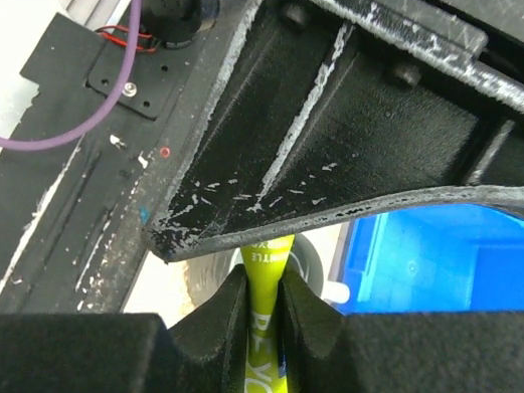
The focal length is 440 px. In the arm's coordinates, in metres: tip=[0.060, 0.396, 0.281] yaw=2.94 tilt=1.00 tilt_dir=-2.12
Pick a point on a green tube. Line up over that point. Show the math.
Green tube: pixel (266, 254)
Going straight down, the gripper lands at: (117, 250)
Offset right in the image ≈ -0.015 m (as if seen from straight overhead; perspective puts the point's pixel right of the landing spot)
Offset up in the image ≈ 0.005 m
Image right, in the arm's axes = (cos(yaw), sin(yaw)) = (cos(2.94), sin(2.94)) = (-0.980, 0.200)
Image up, in the arm's axes = (-sin(yaw), cos(yaw)) = (-0.200, -0.980)
Move = offset right × image right + offset up × image up = -0.015 × (-0.980, 0.200) + 0.005 × (-0.200, -0.980) = (0.014, -0.008) m
Goal = tip + move = (0.060, 0.396) + (0.014, -0.008) = (0.074, 0.388) m
Length of the move = √(0.014² + (-0.008)²) = 0.016 m
Lined up to begin with (within 0.02 m)? 0.016 < 0.02, so yes
